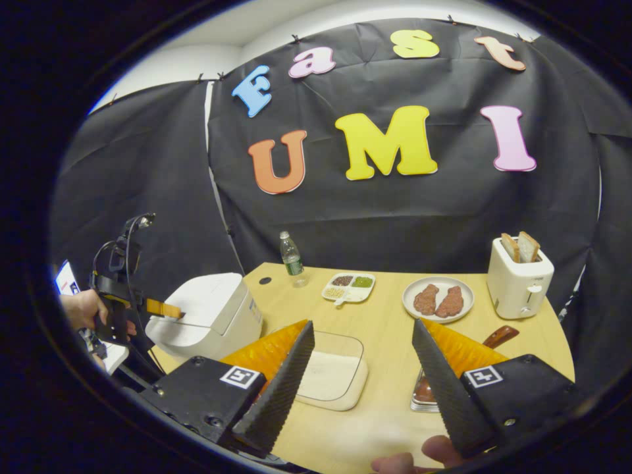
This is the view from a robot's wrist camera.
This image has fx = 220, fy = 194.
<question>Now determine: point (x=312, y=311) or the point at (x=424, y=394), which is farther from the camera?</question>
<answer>point (x=312, y=311)</answer>
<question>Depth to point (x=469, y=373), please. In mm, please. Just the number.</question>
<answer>53</answer>
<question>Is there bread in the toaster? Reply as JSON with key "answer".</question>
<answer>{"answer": "yes"}</answer>
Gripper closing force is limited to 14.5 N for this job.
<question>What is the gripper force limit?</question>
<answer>The gripper closing force is limited to 14.5 N.</answer>
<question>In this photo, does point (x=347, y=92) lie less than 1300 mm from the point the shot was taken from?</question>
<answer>Yes.</answer>
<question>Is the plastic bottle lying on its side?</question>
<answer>No, it's upright.</answer>
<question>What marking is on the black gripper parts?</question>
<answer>Black-and-white square markers</answer>
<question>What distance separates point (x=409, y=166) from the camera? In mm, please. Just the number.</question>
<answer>673</answer>
